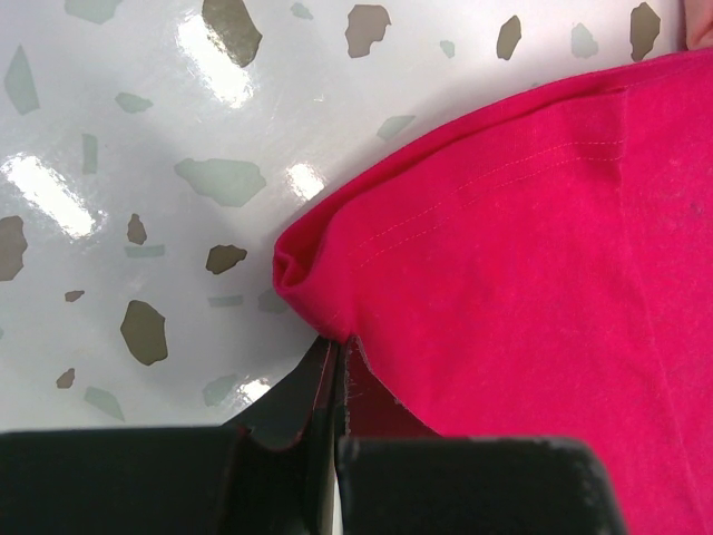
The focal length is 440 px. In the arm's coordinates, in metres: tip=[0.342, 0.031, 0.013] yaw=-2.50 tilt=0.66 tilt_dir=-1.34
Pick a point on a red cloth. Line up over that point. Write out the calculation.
Red cloth: at (516, 266)
Where the gripper would land: (338, 340)
Error right in the image ≈ 0.069 m
Error up in the image ≈ 0.022 m
Image right, in the arm's axes = (cos(yaw), sin(yaw)) = (cos(-2.50), sin(-2.50)) = (-0.801, -0.598)
Image up, in the arm's axes = (-sin(yaw), cos(yaw)) = (0.598, -0.801)
Move = error right × image right + error up × image up = 0.069 × (-0.801, -0.598) + 0.022 × (0.598, -0.801) = (-0.042, -0.059) m
Target = tip + move = (0.342, 0.031) + (-0.042, -0.059) = (0.300, -0.028) m
Distance to move = √((-0.042)² + (-0.059)²) = 0.072 m
Lined up already (within 0.02 m)? 0.072 ≥ 0.02, so no
